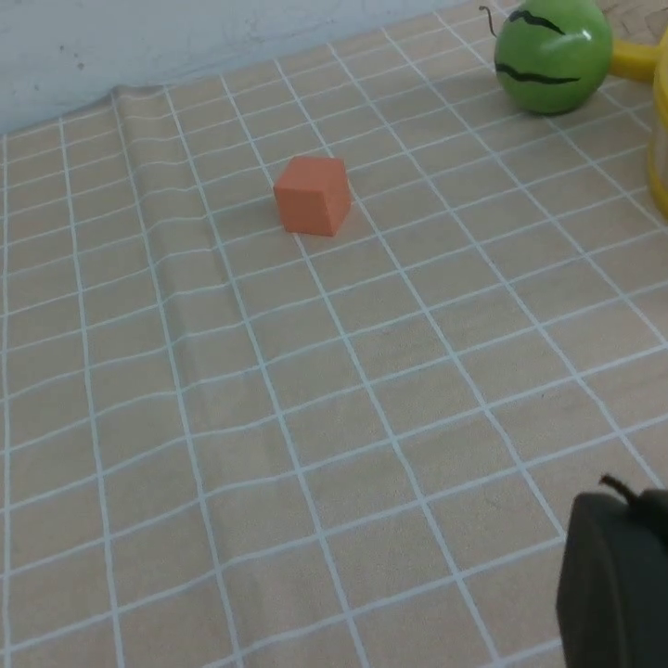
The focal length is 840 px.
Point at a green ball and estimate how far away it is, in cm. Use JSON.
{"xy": [552, 54], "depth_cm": 53.5}
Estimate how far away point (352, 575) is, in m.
0.355
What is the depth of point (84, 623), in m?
0.364
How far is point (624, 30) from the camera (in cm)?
61.5
